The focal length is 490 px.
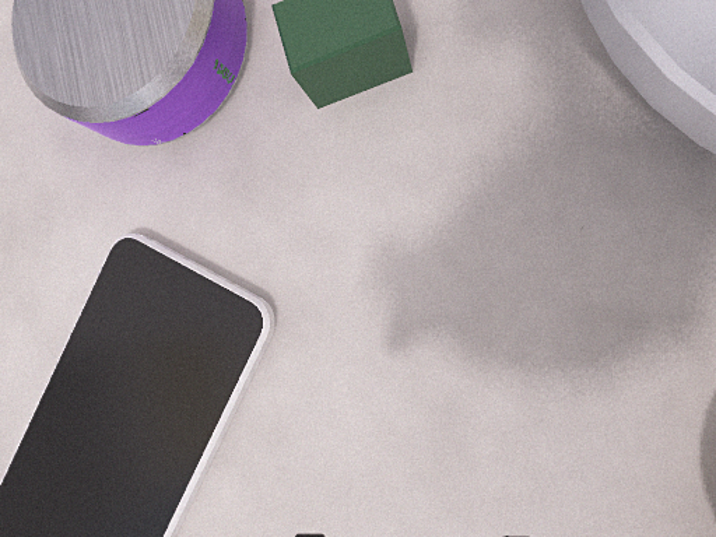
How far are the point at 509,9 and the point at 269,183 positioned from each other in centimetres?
10.9

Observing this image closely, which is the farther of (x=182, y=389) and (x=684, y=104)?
(x=182, y=389)

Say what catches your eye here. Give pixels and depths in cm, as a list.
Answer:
- can (132, 62): 17.1 cm
- block (341, 45): 15.7 cm
- phone (136, 399): 19.0 cm

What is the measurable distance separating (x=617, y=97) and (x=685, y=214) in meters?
0.04

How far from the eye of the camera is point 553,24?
0.17 metres

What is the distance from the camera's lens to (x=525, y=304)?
6.65 inches

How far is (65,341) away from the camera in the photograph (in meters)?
0.21

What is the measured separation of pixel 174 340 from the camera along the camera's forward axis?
189 mm

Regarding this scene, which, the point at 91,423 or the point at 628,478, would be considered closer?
the point at 628,478

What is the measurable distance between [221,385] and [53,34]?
142mm

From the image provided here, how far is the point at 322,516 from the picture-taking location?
179 mm

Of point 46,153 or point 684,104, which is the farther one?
point 46,153

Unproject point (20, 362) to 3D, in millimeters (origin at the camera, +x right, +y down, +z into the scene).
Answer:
(-147, 41, 214)

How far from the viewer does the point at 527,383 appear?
167mm

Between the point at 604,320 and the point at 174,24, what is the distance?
17.6 cm

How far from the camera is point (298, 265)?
188mm

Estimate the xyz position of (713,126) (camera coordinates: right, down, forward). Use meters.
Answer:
(0.076, -0.030, 0.105)

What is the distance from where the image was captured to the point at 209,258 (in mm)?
197
